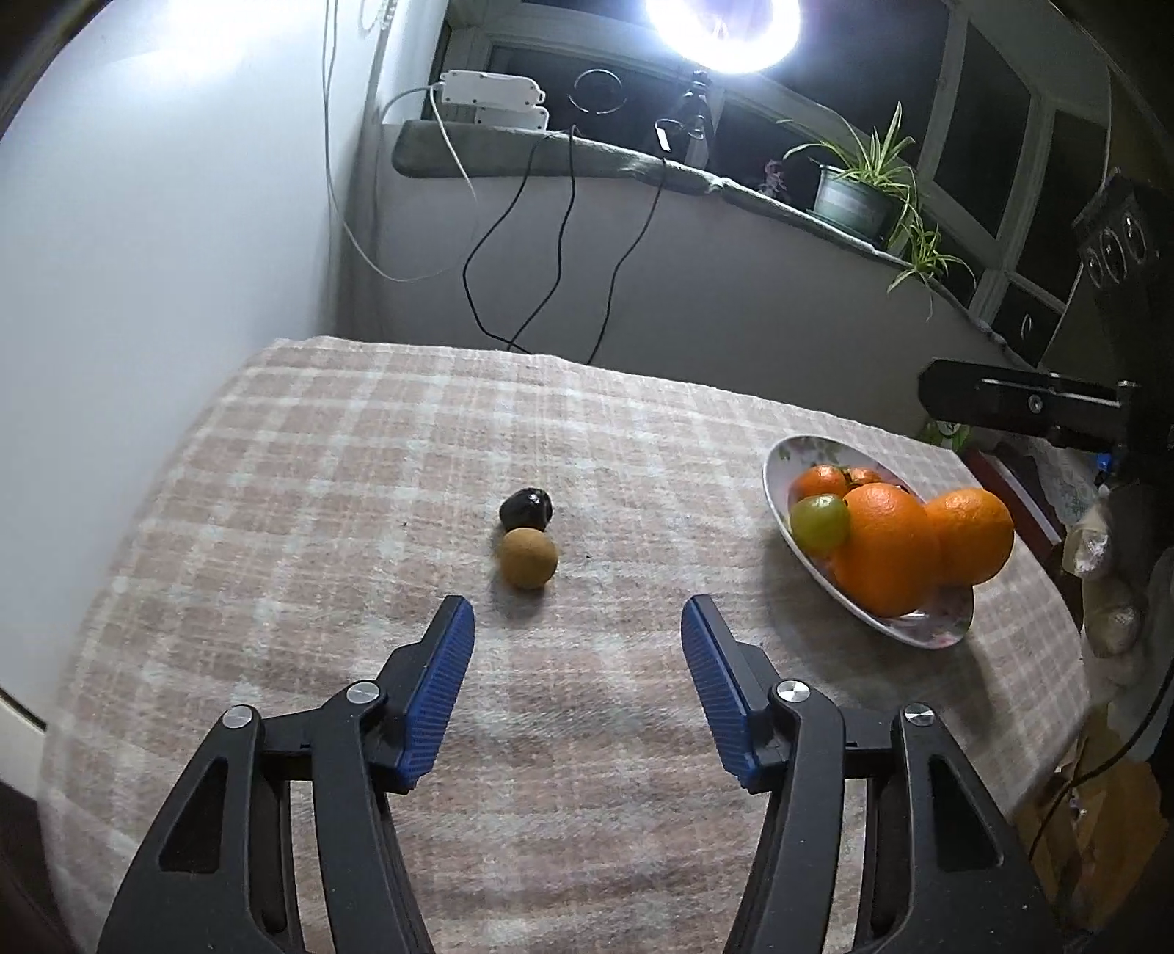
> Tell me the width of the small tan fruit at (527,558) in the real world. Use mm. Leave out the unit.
25
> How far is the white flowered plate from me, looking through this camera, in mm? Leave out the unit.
197
